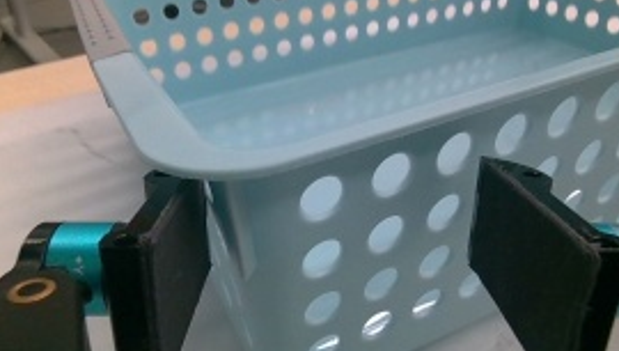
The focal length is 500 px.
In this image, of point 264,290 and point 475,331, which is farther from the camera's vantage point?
point 475,331

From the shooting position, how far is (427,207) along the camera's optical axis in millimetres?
116

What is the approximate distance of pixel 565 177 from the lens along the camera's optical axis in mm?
150

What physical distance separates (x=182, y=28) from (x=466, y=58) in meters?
0.177

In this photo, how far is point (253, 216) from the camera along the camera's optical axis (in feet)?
0.299

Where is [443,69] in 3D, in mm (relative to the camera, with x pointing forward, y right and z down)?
(311, 82, -65)

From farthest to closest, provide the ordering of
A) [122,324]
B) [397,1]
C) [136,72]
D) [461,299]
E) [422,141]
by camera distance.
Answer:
[397,1]
[461,299]
[136,72]
[422,141]
[122,324]

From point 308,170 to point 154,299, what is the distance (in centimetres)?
3.4

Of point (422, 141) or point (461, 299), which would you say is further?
point (461, 299)

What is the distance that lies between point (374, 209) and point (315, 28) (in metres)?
0.221

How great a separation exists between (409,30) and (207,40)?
13.6cm

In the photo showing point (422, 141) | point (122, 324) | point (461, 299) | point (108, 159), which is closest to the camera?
point (122, 324)

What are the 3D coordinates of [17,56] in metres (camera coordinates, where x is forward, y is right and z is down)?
(1.536, -0.914, -0.372)

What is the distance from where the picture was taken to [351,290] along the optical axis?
4.76 inches

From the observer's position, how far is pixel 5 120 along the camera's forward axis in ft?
0.857

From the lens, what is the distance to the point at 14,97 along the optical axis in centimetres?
29.1

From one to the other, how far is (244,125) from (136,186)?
0.212ft

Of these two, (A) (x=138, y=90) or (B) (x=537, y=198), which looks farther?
(A) (x=138, y=90)

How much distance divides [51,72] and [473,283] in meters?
0.291

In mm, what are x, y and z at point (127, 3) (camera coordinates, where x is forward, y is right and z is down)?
(252, -93, -87)

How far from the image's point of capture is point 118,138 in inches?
10.21

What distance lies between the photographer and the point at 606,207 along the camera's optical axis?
176 millimetres

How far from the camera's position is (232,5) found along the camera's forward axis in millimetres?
277
